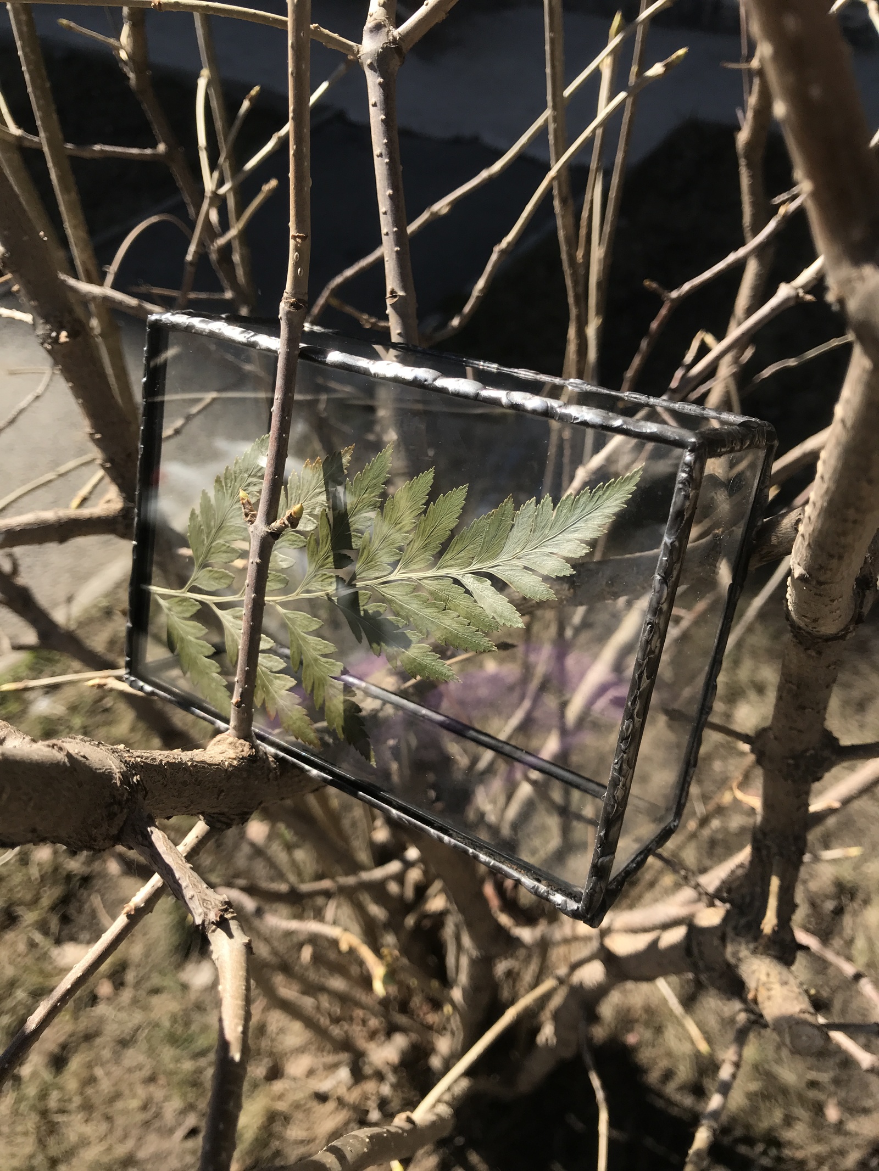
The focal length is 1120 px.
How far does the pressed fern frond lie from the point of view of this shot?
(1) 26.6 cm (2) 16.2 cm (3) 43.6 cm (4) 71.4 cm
(1)

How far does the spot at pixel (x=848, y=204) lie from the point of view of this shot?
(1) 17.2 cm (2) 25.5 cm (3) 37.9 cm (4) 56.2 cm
(1)

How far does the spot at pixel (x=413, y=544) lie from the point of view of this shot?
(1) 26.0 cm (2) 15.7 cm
(1)

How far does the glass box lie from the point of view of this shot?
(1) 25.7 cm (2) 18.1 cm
(1)

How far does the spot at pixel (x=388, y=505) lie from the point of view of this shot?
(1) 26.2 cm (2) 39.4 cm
(1)

